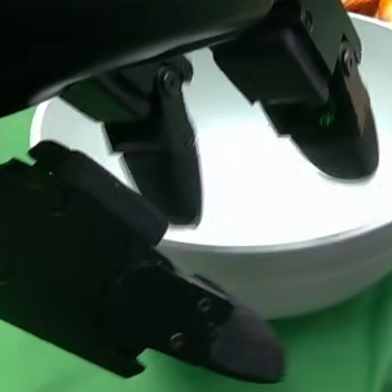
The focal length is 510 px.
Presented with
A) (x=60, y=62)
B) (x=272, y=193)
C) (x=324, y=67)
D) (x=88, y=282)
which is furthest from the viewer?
(x=272, y=193)

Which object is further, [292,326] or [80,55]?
[292,326]

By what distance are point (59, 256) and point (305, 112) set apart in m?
0.065

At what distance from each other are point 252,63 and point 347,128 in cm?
2.8

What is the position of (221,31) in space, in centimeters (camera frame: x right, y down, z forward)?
(0.4, -2.4, 7.3)

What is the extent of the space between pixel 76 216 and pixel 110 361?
0.023 m

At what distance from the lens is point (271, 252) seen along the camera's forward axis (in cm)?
16.9

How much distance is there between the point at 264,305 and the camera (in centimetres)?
21.2

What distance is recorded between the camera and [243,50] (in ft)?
0.341

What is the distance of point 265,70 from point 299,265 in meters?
0.098

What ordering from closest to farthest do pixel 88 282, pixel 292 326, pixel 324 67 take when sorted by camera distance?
pixel 88 282 < pixel 324 67 < pixel 292 326

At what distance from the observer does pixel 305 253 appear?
179 millimetres

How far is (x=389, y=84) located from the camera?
0.980 ft

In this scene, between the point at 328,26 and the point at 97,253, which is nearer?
the point at 97,253

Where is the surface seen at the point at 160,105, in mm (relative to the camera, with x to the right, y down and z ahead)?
(-8, -21, 122)

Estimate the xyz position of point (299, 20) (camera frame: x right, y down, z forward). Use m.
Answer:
(0.020, -0.034, 0.094)

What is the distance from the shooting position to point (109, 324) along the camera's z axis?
0.268 feet

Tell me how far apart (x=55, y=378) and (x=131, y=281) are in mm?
195

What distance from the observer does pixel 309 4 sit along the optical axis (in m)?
0.097

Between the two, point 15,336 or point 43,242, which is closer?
point 43,242

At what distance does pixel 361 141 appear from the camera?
0.118 meters

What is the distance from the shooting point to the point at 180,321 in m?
0.089
